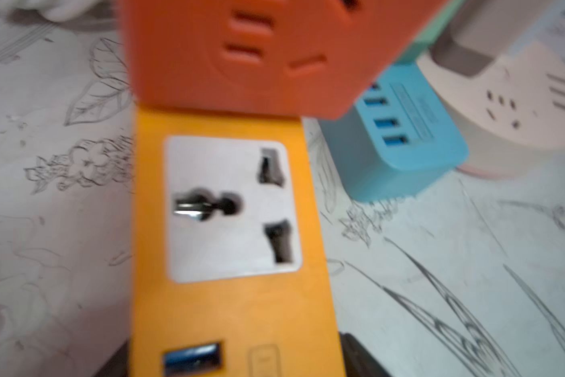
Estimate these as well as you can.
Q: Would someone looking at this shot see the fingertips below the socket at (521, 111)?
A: Yes.
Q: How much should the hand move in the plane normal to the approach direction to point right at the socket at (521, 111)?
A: Right by 14.7 cm; up by 6.0 cm.
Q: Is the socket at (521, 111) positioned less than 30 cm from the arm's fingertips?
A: Yes.
